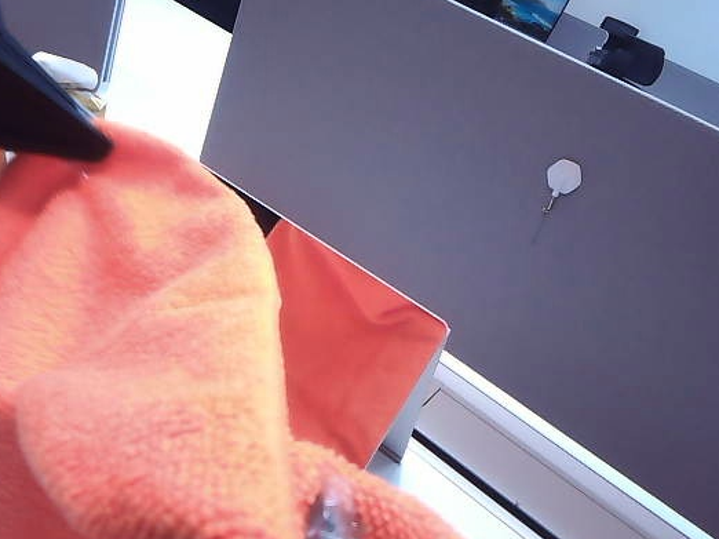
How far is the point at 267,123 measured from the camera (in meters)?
0.736

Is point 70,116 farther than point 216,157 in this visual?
No

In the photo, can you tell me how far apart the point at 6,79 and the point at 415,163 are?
1.528 feet

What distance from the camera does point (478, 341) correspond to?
66.6cm

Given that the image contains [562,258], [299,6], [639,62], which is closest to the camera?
[562,258]

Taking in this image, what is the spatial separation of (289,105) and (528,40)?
277mm

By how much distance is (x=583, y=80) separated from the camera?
0.548 m

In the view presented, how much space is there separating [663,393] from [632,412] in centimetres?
3.5

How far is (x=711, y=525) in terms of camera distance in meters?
0.590

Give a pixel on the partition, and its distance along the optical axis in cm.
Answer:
(533,251), 61.1 cm

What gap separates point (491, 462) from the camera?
1.962ft

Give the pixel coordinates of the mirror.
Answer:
(354, 348)

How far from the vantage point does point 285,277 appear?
1.161 ft

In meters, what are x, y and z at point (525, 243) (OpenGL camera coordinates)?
(0.162, 0.026, -0.612)

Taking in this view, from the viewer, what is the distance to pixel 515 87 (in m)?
0.579

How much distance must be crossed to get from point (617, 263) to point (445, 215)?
17.3 centimetres

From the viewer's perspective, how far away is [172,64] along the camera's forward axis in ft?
4.035

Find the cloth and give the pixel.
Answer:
(120, 389)

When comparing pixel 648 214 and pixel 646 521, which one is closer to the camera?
pixel 648 214

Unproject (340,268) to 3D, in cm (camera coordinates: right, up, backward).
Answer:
(-1.0, 0.1, -34.7)
